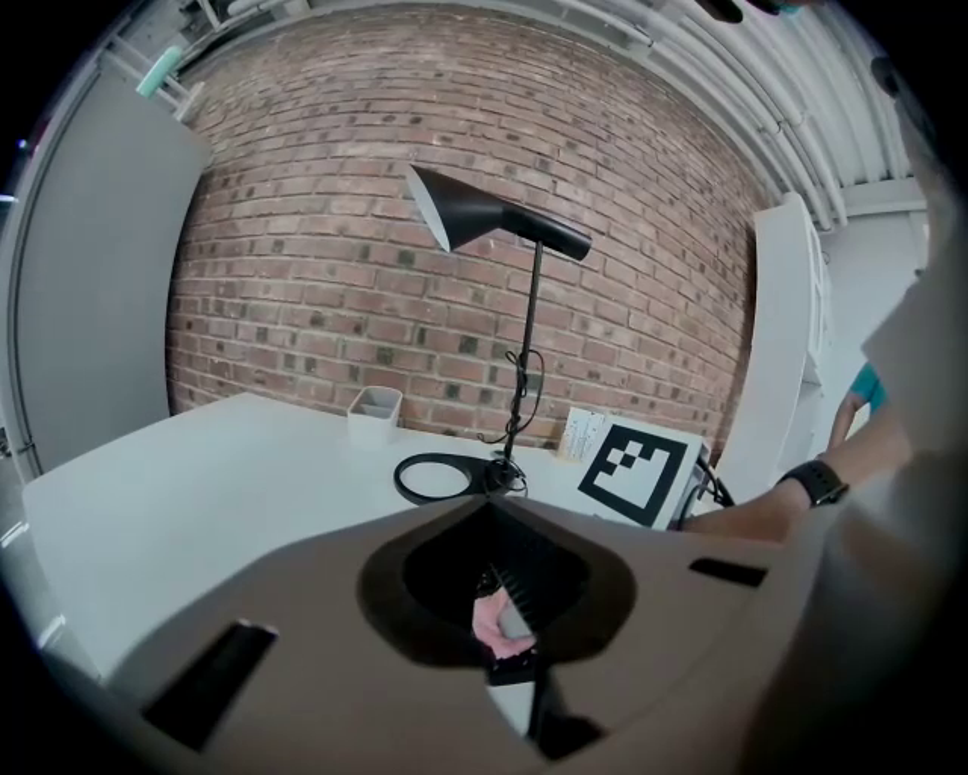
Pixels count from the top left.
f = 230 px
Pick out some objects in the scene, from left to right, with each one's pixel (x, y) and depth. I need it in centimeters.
1. black desk lamp: [457, 214]; 26.2 cm
2. white paper card: [583, 427]; 55.5 cm
3. black and white marker board: [639, 473]; 10.9 cm

